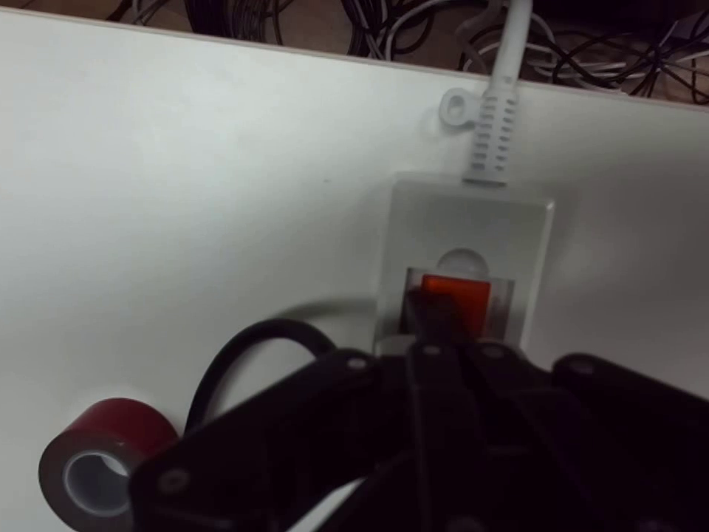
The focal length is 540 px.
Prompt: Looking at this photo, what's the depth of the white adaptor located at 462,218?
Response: 18.0 cm

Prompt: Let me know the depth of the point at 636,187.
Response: 19.5 cm

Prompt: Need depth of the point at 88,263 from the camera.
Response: 21.6 cm

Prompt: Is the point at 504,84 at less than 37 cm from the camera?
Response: yes

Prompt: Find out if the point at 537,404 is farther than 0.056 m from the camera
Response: yes

